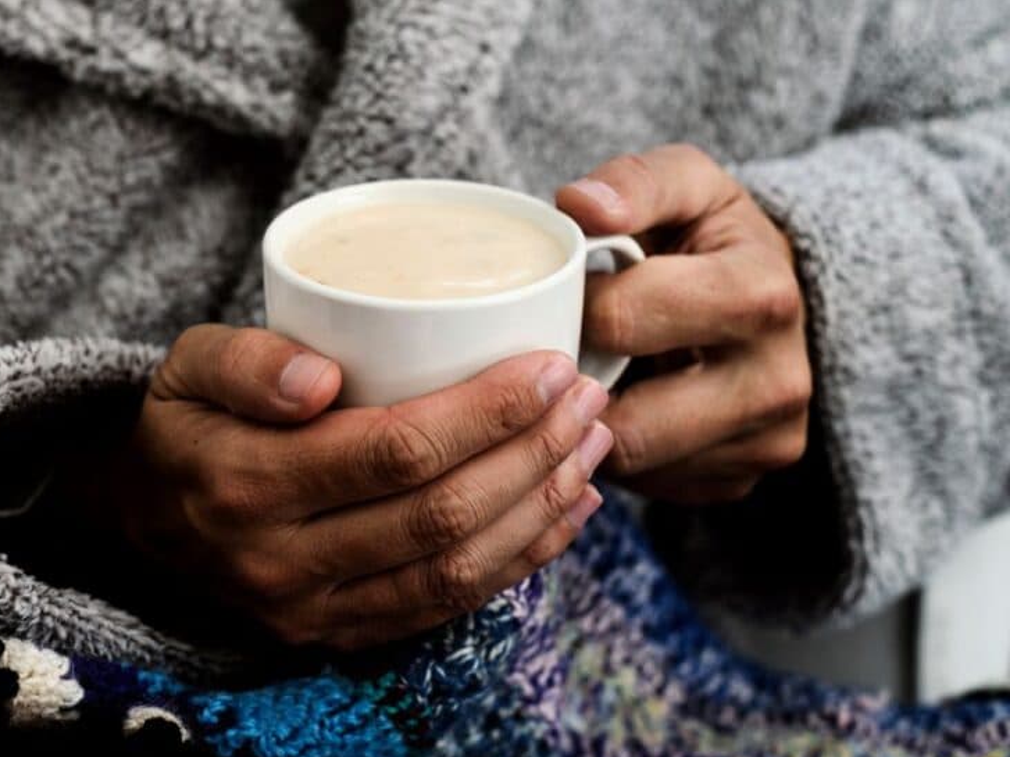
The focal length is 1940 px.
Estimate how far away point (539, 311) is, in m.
0.554
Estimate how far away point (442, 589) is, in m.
0.597
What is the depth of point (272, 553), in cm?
61.3
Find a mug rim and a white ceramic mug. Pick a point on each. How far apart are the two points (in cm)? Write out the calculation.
Mug rim: pixel (421, 303), depth ≈ 53.8 cm
White ceramic mug: pixel (435, 327), depth ≈ 54.4 cm
Gap in the image plane ≈ 0.8 cm
Depth gap = 54.4 − 53.8 = 0.6 cm
Distance = √(gap in the image plane² + depth gap²) = √(0.8² + 0.6²) = 1.0 cm
